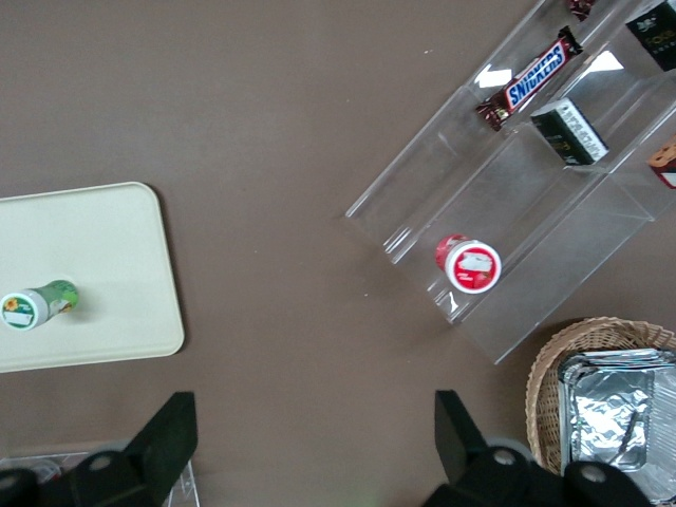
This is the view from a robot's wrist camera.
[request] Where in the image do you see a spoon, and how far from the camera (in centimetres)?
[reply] not in frame
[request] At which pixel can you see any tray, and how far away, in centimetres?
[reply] 106,244, 61 cm
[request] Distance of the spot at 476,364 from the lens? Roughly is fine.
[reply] 62 cm
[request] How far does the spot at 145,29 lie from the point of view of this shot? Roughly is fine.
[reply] 55 cm
